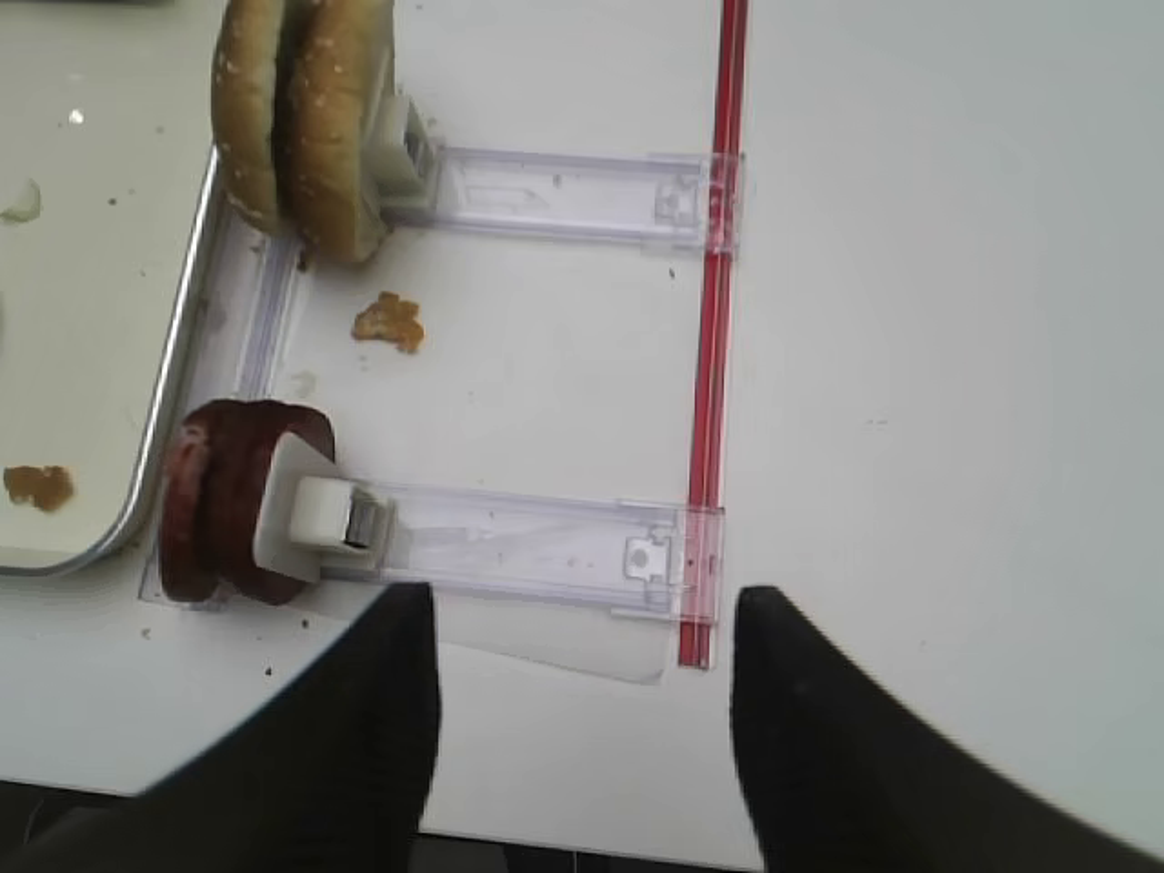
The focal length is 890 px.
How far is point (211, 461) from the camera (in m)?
0.254
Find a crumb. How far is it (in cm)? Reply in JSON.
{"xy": [386, 322], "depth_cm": 32.6}
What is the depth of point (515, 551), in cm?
30.1
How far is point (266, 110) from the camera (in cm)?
25.4
